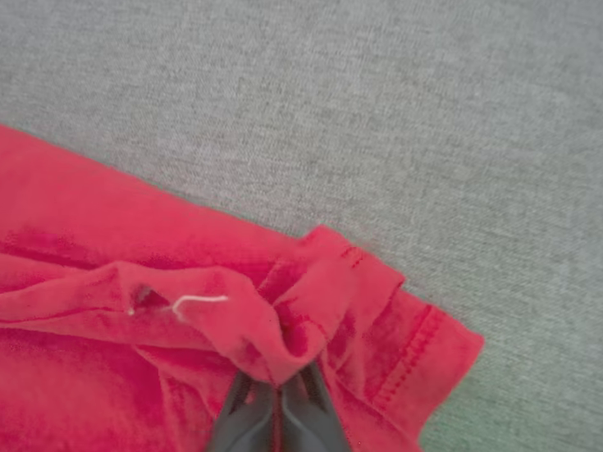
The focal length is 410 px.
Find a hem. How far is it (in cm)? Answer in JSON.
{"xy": [416, 344], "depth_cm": 11.3}
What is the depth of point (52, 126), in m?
0.16
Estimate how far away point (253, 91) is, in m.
0.15
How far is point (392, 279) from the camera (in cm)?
11.8
